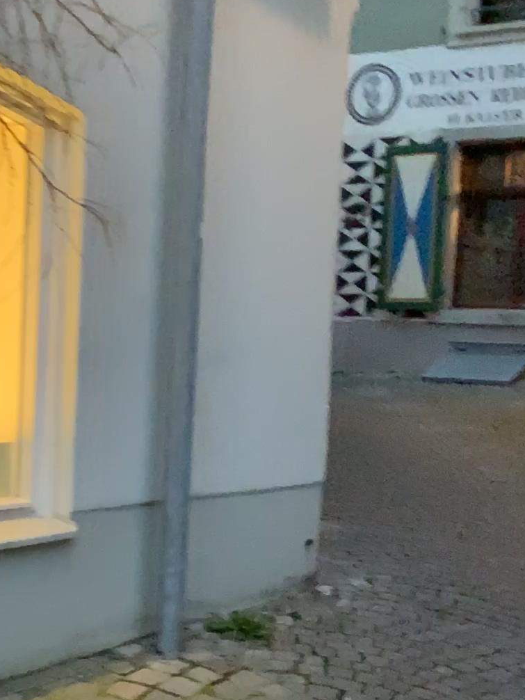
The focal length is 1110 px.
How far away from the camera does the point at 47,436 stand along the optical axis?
3.06m

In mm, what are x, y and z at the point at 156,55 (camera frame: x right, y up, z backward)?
(-298, 824, -3152)

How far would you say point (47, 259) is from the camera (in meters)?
2.89

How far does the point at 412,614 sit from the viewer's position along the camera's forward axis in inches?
155

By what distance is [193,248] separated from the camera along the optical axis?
326 cm

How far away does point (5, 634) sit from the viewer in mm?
2903

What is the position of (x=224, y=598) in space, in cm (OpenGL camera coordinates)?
(-13, -84, -368)

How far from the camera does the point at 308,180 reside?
3795 millimetres

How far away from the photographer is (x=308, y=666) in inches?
129

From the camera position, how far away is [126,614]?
3270 millimetres

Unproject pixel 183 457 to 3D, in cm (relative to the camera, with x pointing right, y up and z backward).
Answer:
(-24, -33, -340)

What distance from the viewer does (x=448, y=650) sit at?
3570 mm

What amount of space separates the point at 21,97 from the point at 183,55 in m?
0.80
